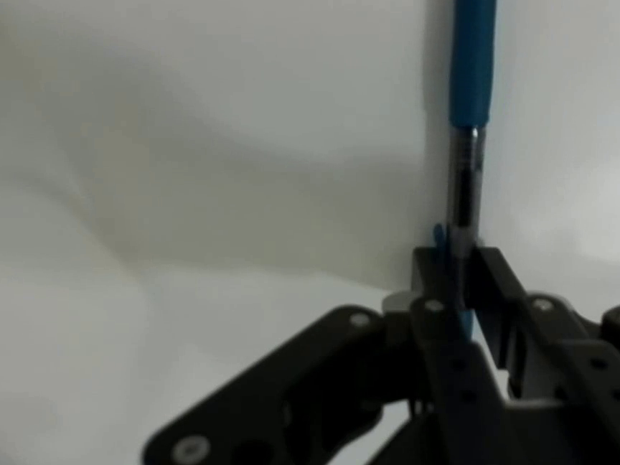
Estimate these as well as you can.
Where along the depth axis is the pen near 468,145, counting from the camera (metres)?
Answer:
0.144
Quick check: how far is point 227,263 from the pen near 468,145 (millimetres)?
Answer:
88
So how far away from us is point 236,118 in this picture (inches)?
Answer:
6.3
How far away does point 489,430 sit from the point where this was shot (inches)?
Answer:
3.0
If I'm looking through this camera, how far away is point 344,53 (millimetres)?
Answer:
148
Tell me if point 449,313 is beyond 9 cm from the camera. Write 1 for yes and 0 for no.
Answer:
1
